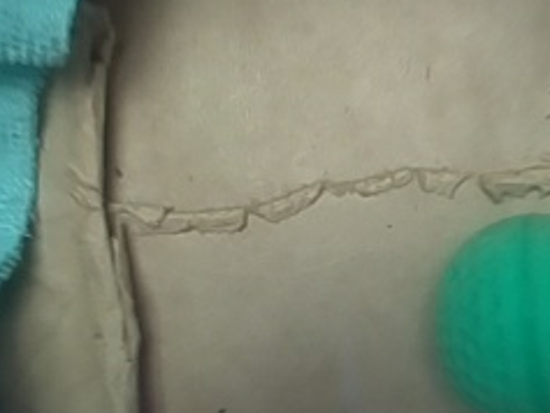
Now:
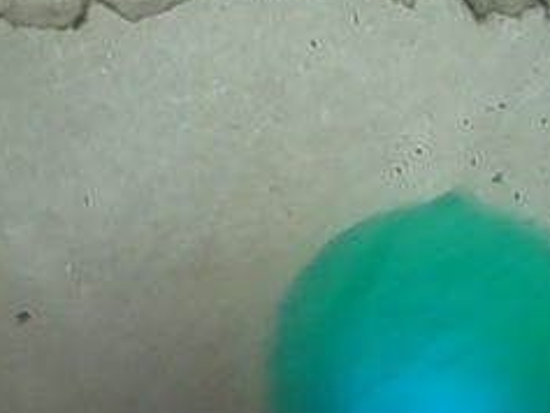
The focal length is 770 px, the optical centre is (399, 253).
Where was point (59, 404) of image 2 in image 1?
out of view
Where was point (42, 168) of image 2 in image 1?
[227, 320]
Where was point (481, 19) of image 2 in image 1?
[497, 202]
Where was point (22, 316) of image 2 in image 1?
[221, 411]
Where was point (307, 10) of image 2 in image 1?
[384, 206]
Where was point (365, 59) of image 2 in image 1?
[423, 236]
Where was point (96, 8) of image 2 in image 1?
[252, 217]
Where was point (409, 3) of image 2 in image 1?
[449, 196]
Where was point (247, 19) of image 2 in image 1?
[346, 217]
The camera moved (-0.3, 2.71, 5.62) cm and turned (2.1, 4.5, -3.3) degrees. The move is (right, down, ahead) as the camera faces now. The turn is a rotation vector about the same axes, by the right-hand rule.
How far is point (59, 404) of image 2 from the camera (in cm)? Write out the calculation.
In image 1: out of view, so can't triangulate
Depth by eye ≈ 9.4 cm
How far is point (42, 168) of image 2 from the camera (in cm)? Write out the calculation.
In image 1: (227, 320)
Lens distortion: small
Without the rotation = (227, 320) rotated by (-2.1, -4.5, 3.3) degrees = (157, 338)
Parallax in y = 338 - 168 = 170 px
Pixels from centre = 338 - 253 = 85 px
Depth = (focal length × move down - pixels from centre × move ahead) / parallax = (770 × 2.71 - 85 × 5.62) / 170 = (2086.7 - 477.7) / 170 = 1609 / 170 = 9.5 cm
